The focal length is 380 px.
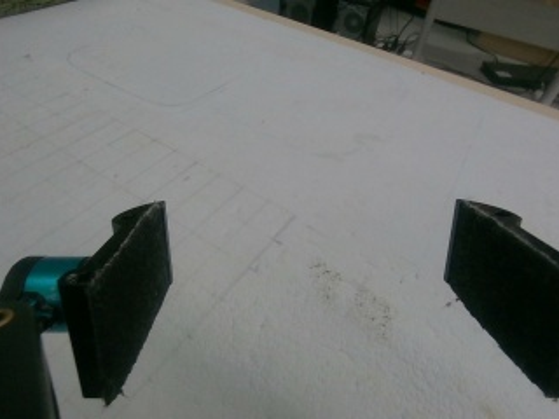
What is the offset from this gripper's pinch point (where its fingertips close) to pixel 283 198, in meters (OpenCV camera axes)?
(-0.003, -0.014, 0.129)

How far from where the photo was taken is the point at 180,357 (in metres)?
0.16

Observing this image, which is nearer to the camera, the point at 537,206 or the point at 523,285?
the point at 523,285

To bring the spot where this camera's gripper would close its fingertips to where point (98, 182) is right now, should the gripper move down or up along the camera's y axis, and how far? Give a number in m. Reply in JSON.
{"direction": "up", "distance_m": 0.023}

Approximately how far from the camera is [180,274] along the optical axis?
193 millimetres

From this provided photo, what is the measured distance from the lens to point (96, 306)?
0.06 m

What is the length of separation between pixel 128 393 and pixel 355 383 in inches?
3.75

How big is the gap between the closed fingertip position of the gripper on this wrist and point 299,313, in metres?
0.09

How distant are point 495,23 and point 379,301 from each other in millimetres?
1837

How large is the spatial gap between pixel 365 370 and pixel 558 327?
115 millimetres

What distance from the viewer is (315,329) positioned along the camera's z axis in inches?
7.14

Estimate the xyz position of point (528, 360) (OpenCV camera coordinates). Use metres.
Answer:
(0.049, 0.030, 0.075)

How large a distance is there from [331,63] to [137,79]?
19.1 cm

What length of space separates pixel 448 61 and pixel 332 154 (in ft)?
7.16

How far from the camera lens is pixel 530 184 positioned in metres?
0.28

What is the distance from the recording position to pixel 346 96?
1.128 feet

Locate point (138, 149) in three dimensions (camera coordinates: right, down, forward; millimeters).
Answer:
(-97, -42, 259)

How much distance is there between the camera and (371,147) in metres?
0.29

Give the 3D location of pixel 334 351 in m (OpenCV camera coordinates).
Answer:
(0.025, 0.065, 0.175)

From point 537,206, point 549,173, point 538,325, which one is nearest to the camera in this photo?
point 538,325

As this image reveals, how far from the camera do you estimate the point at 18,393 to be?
1.89 inches

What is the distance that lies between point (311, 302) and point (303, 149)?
12.7 cm

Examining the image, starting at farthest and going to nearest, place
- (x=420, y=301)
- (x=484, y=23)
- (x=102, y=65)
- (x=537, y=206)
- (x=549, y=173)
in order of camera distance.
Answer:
1. (x=484, y=23)
2. (x=102, y=65)
3. (x=549, y=173)
4. (x=537, y=206)
5. (x=420, y=301)

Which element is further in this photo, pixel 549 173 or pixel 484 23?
pixel 484 23

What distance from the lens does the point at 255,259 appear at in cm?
20.6

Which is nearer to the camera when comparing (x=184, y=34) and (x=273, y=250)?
(x=273, y=250)

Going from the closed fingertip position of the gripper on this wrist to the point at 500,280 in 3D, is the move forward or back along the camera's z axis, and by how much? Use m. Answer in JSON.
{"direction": "back", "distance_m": 0.030}
